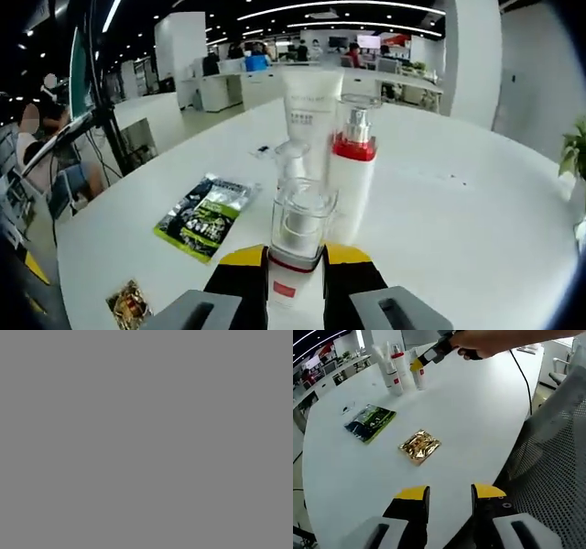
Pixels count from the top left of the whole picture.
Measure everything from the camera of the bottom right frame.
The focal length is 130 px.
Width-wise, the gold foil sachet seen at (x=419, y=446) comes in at 61 millimetres.
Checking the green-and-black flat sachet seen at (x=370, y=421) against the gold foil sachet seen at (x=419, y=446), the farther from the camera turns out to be the green-and-black flat sachet.
